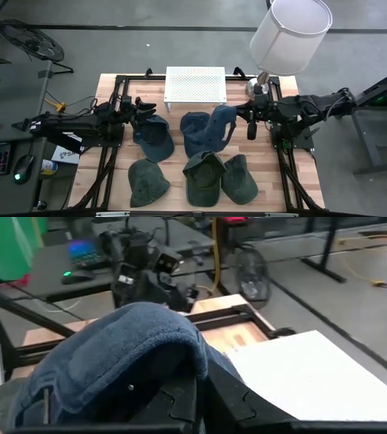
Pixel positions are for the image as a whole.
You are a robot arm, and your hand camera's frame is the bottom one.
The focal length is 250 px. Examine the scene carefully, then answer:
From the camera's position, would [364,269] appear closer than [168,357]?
No

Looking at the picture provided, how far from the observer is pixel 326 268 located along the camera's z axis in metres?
3.14

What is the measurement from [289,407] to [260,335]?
393 mm

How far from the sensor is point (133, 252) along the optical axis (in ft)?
1.69

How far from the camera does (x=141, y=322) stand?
0.319ft

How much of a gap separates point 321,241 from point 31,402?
4.69 metres

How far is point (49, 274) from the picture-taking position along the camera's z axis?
1020 mm

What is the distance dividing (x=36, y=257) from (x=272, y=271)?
2.70 meters

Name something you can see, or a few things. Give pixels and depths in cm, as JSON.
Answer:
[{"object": "blue cap", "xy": [116, 352], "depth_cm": 9.1}]

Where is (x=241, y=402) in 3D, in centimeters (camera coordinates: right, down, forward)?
(1.2, 2.0, 6.7)

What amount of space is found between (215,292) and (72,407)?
269.8 centimetres

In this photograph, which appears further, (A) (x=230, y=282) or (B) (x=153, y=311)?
(A) (x=230, y=282)

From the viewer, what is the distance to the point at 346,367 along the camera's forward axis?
0.48 meters

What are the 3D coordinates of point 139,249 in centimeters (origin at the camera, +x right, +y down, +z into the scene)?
(-11.2, -15.8, 51.6)

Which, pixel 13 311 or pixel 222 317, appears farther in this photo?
pixel 222 317

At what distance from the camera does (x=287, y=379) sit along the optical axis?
456 mm

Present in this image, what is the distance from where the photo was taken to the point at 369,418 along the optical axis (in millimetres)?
391

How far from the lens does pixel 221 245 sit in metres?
2.71
